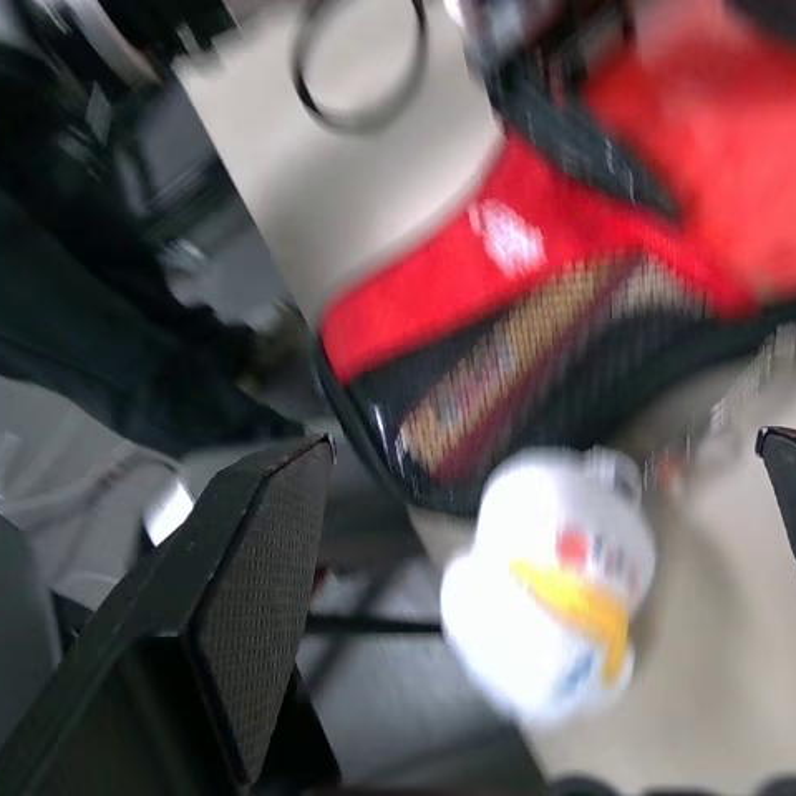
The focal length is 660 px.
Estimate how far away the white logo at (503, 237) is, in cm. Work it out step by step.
True size ≈ 1.7 cm
Edges: (486, 248), (526, 224)
Apparent size = √((526 − 486)² + (248 − 224)²) = 47 px
Depth = focal length × true size / apparent size = 660 × 1.7 / 47 = 23.9 cm
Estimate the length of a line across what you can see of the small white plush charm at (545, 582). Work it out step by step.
True size ≈ 5.4 cm
Edges: (454, 562), (640, 603)
Apparent size = √((640 − 454)² + (603 − 562)²) = 190 px
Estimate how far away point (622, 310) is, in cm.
20.4
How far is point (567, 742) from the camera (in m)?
0.193
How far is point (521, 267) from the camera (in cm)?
22.7
